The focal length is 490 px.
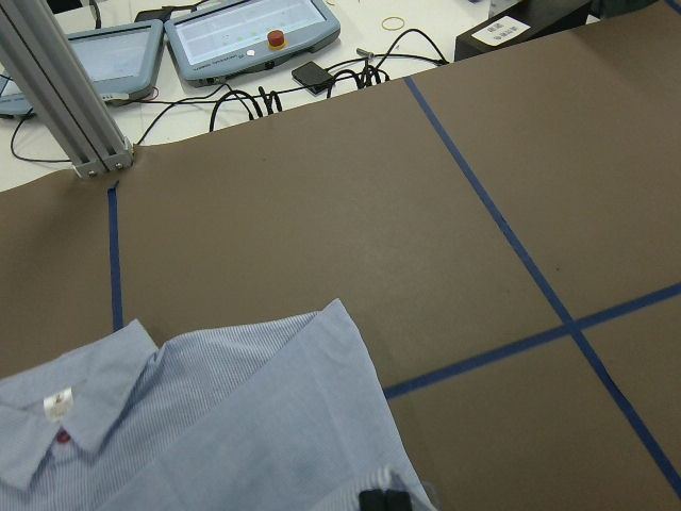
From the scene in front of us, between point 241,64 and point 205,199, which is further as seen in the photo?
point 241,64

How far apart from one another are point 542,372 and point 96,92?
53.3 centimetres

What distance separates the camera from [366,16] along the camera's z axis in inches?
37.53

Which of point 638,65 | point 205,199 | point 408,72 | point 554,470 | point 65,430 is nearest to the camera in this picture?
point 554,470

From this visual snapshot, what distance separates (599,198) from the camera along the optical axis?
1.683 ft

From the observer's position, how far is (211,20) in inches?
37.28

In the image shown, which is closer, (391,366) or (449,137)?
(391,366)

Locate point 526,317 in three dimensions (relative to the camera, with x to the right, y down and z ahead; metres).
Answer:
(0.165, 0.057, 0.442)

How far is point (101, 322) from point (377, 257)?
28.1 cm

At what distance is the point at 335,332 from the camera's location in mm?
444

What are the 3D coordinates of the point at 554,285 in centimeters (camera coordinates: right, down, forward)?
(19.8, 3.0, 45.8)

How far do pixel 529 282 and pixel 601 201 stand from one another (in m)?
0.132

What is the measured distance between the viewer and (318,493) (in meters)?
0.366

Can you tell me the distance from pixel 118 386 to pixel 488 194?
1.352ft

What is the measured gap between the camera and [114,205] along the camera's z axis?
57.7cm

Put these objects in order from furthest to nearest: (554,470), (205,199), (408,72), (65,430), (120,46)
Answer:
(120,46)
(408,72)
(205,199)
(65,430)
(554,470)

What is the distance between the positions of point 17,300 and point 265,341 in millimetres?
277

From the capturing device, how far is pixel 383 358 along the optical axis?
43.3cm

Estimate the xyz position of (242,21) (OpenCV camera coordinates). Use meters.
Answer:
(-0.189, -0.440, 0.932)

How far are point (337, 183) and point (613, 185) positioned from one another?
0.969ft

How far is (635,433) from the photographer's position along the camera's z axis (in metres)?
0.376

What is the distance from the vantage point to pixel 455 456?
379 mm
